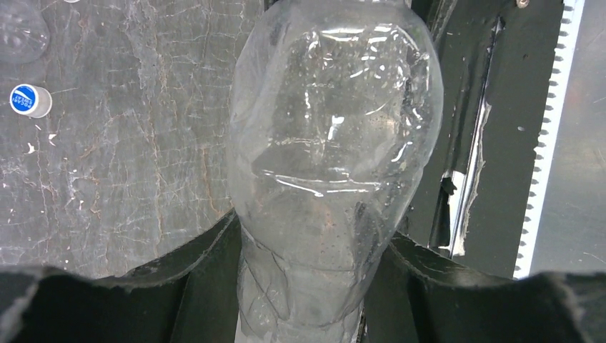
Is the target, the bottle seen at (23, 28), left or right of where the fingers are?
left

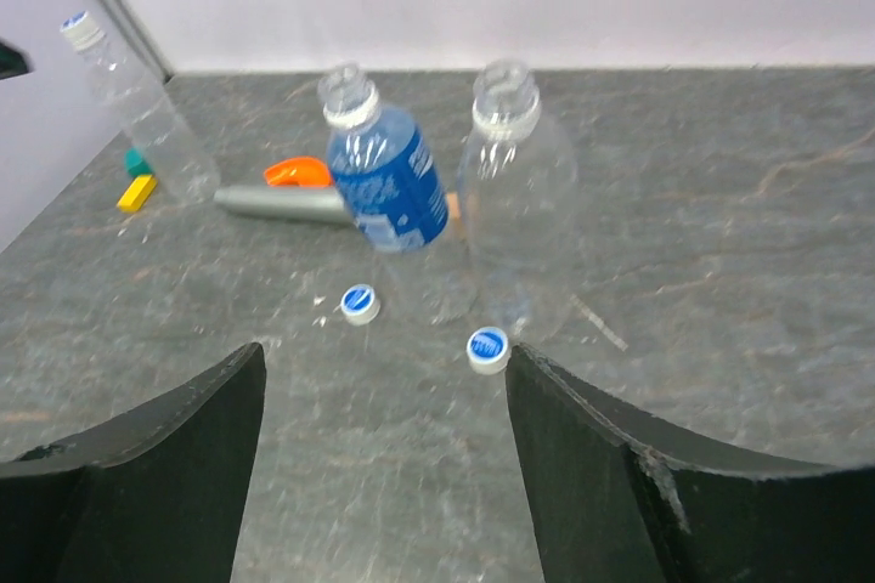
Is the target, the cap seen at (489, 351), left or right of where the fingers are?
right

